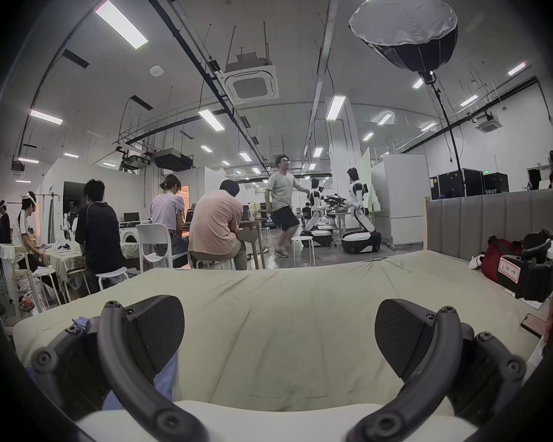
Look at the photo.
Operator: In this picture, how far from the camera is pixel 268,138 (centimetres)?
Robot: 764.3 centimetres
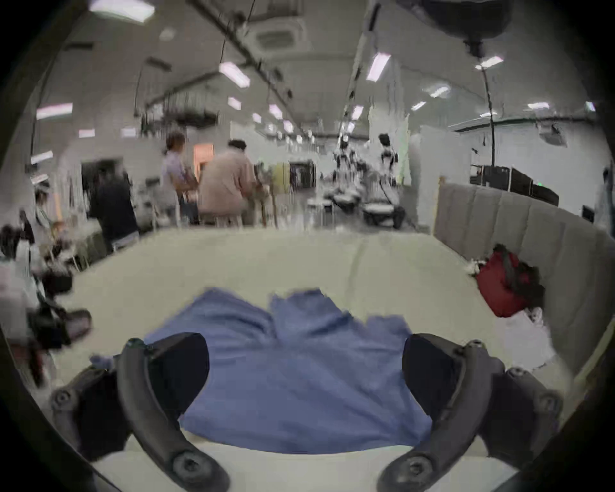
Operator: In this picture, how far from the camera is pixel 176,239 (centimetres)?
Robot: 93.5 centimetres
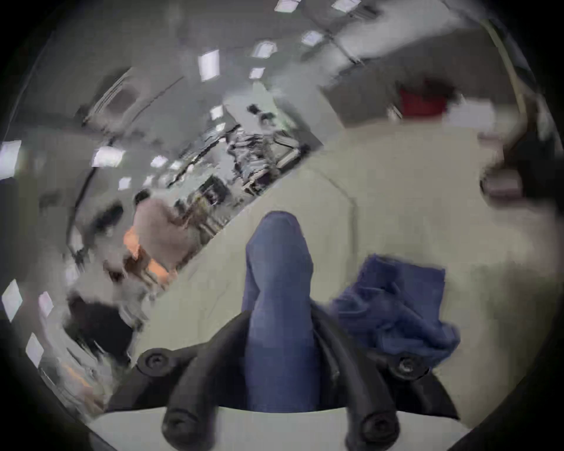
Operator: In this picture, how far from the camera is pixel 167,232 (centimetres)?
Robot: 117.8 centimetres
